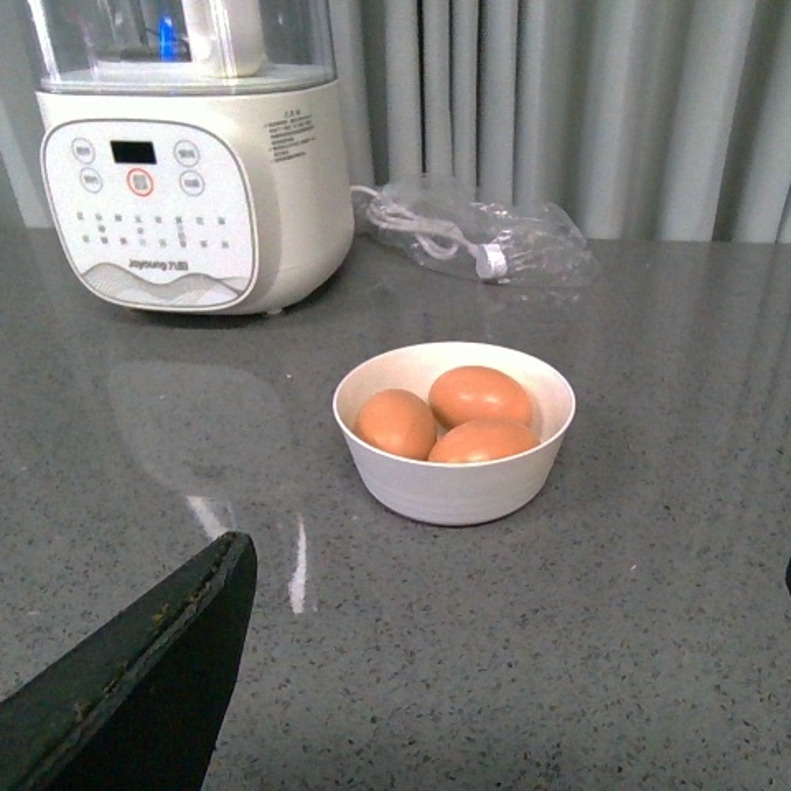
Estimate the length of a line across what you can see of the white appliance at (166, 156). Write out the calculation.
True size ≈ 21.3 cm
Edge pixels: (42, 156), (345, 156)
Apparent size = 345 - 42 = 303 px
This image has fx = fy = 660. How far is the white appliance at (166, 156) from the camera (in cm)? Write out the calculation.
Depth = focal length · true size / apparent size = 660 · 21.3 / 303 = 46.4 cm
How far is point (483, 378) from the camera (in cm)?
35.0
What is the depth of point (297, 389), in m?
0.43
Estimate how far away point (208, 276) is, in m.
0.47
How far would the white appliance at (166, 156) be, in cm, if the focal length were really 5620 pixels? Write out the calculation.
Depth = focal length · true size / apparent size = 5620 · 21.3 / 303 = 395.1 cm
